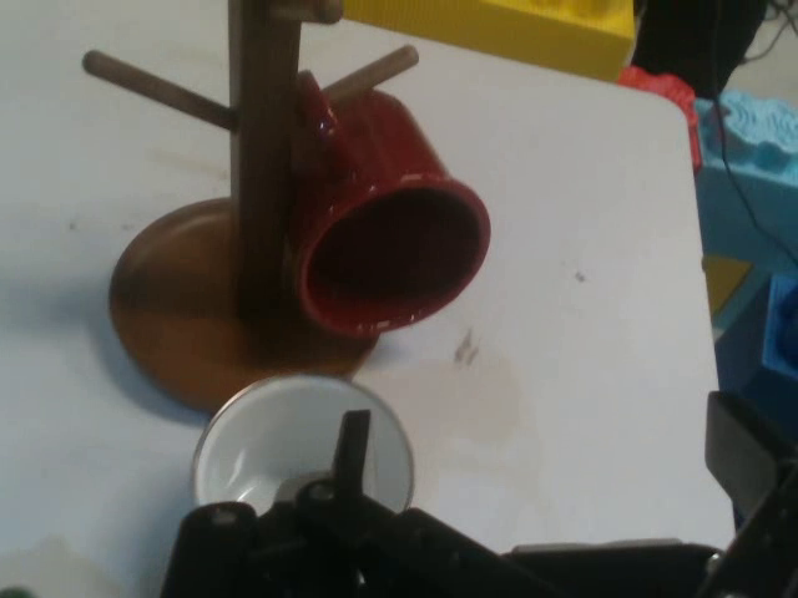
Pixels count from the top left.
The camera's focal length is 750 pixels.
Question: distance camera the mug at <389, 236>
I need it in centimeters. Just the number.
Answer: 40.9

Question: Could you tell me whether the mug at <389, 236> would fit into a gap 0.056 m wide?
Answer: no

